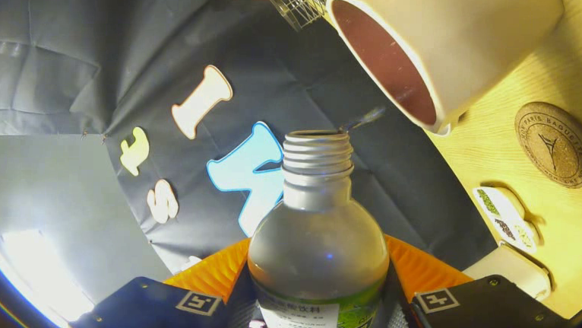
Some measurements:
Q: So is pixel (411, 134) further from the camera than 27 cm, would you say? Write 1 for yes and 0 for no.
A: 1
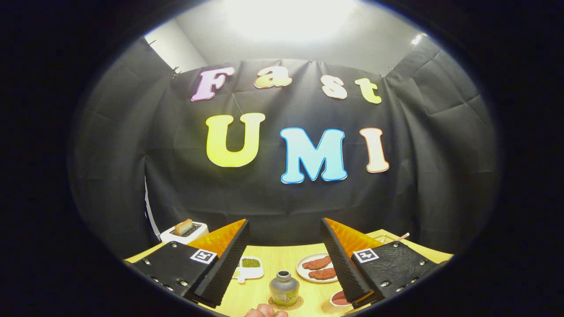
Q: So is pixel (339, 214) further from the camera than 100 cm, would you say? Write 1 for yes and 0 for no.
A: 0
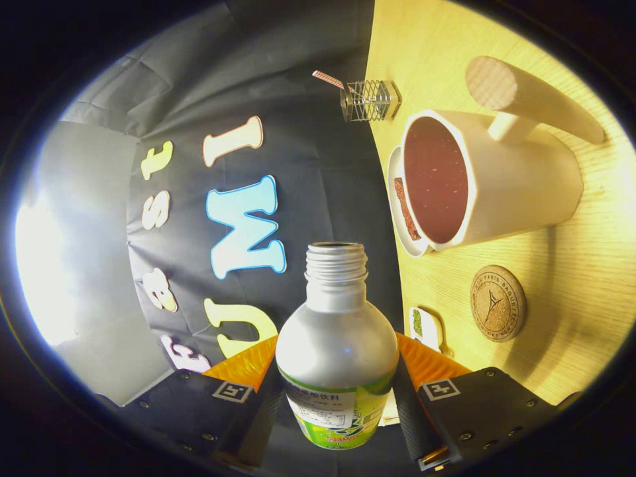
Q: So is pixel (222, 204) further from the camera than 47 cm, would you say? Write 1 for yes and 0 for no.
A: 1
